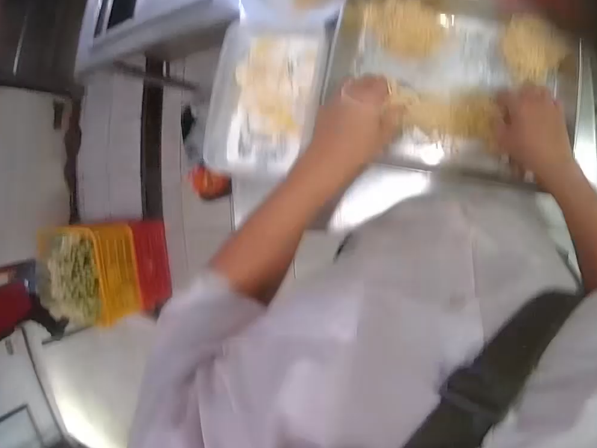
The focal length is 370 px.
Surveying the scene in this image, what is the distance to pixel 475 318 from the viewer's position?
7.89 inches

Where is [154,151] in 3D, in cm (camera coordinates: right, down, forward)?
(-76.0, -35.5, 179.1)

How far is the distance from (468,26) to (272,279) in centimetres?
46.1

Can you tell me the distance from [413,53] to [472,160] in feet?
0.61

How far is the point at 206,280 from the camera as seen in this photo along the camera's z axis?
39.1cm

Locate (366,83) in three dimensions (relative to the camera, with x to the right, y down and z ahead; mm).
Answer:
(71, -158, 391)

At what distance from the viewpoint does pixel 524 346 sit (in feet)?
0.57

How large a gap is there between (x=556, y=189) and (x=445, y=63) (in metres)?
0.25

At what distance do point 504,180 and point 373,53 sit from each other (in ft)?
0.92

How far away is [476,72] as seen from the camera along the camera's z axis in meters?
0.46

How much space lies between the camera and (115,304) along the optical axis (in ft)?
4.78

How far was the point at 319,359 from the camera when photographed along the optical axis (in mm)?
192

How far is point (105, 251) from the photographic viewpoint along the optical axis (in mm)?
1443

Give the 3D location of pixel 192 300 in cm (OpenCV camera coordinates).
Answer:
(-11.5, 7.8, 37.6)

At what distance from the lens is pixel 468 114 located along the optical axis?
18.20 inches

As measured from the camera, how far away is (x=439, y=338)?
0.19 metres
